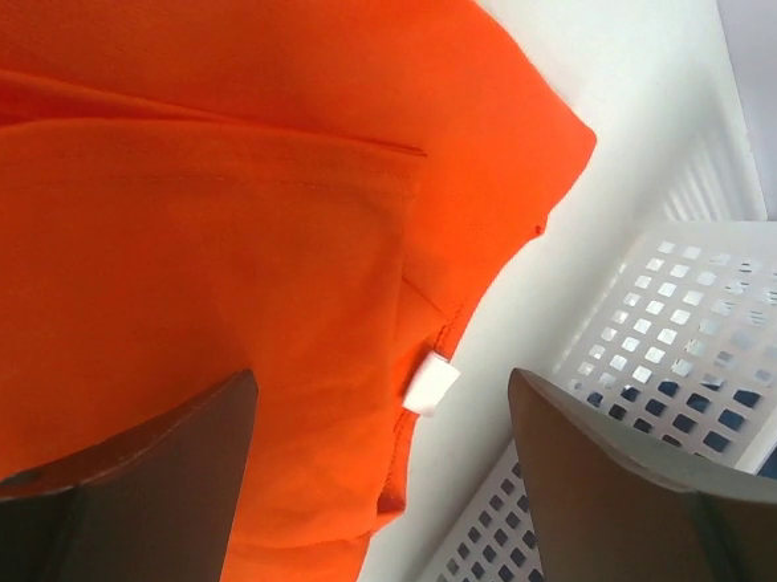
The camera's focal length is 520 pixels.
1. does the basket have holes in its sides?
yes, lots of them
2. hmm, the basket @ (672, 345)... left of my hand or right?
Aligning the TCP with the basket @ (672, 345) requires a shift to the right.
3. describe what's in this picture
a gripper's two dark fingers are over a bright orange piece of fabric with a small white tag, lying on a white surface beside a white plastic basket with holes.
4. Along the approach direction, how far must the gripper still advance to reach the basket @ (672, 345)?
The approach depth from the fingertips to the basket @ (672, 345) is about 6.1 centimeters.
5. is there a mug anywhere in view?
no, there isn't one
6. fingers to the smooth white label @ (430, 386) how far
Distance from the fingertips to the smooth white label @ (430, 386): 7.7 centimeters.
